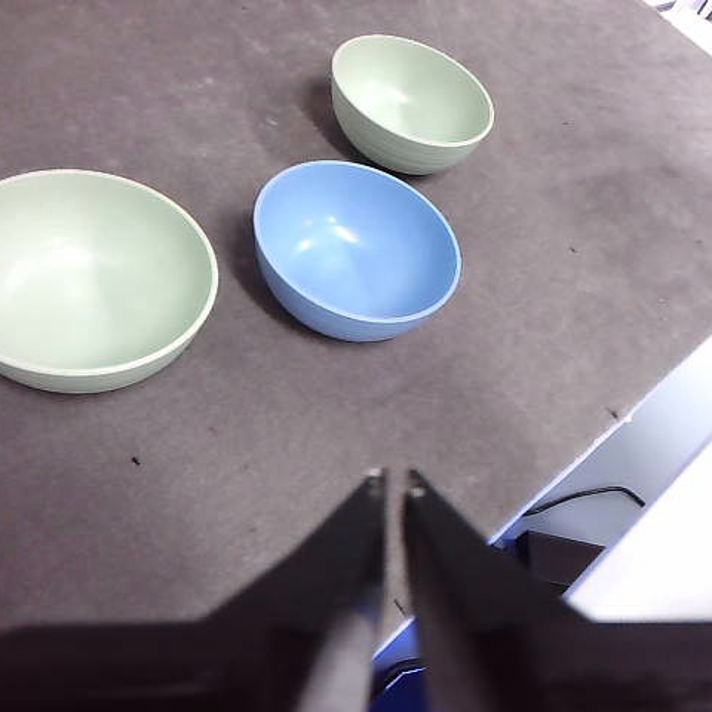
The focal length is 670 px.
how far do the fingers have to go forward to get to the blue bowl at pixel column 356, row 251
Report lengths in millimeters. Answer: 368 millimeters
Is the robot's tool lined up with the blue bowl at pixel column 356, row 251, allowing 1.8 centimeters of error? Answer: No
